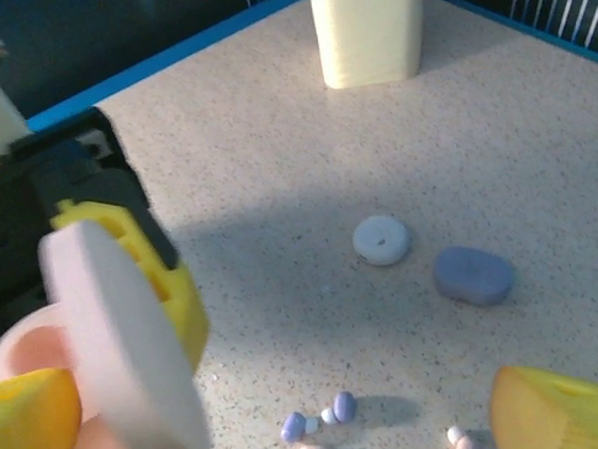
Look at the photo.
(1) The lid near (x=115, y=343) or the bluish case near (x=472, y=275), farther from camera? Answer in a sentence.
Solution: Of the lid near (x=115, y=343) and the bluish case near (x=472, y=275), the camera is farther from the bluish case.
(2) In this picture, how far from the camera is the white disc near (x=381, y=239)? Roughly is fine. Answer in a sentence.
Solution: In camera coordinates, the white disc near (x=381, y=239) has a depth of 429 millimeters.
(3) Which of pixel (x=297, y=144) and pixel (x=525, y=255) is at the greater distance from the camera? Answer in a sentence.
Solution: Seen from the camera, of pixel (x=297, y=144) and pixel (x=525, y=255) the further one is pixel (x=297, y=144).
